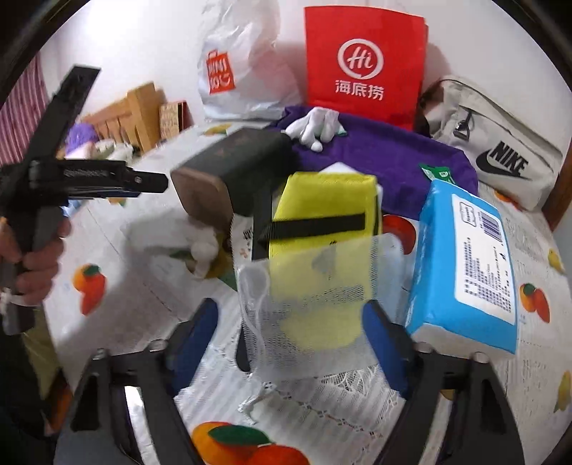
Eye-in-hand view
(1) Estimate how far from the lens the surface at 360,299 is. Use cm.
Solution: Approx. 13.5 centimeters
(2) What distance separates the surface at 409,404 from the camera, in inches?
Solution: Approx. 1.7 inches
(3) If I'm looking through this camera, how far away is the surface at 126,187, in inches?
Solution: Approx. 5.3 inches
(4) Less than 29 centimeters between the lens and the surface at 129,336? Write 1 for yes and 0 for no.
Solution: 1
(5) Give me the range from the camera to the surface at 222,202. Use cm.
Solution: Approx. 18.5 centimeters
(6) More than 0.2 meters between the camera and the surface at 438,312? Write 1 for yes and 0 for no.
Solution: 0
